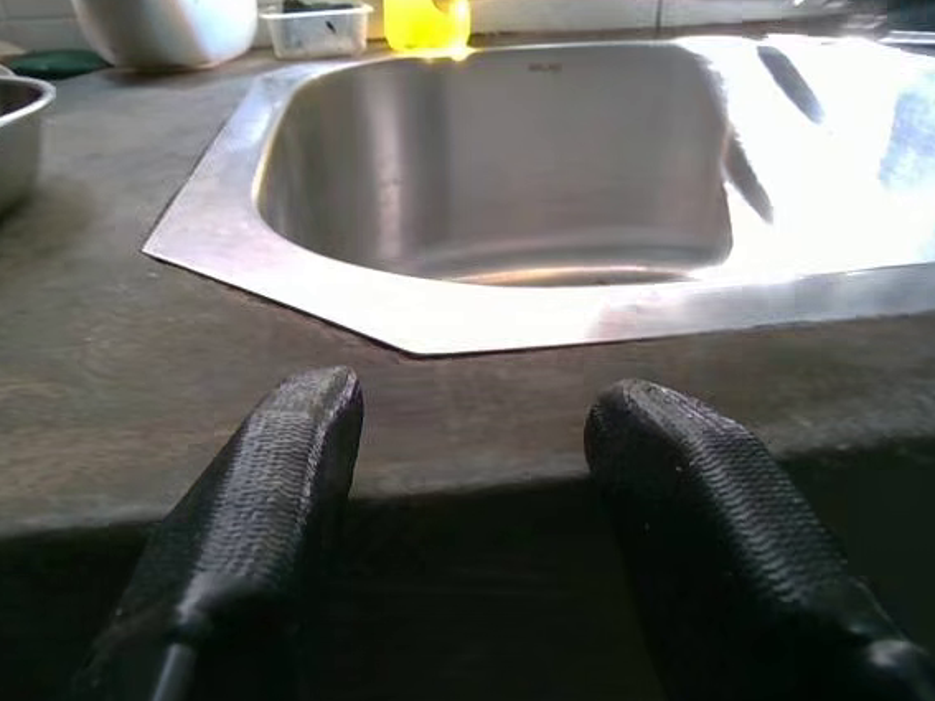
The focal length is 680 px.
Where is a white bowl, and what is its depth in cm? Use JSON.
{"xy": [185, 25], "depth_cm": 46.4}
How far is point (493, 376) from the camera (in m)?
0.12
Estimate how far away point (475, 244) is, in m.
0.60
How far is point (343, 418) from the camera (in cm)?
9.8
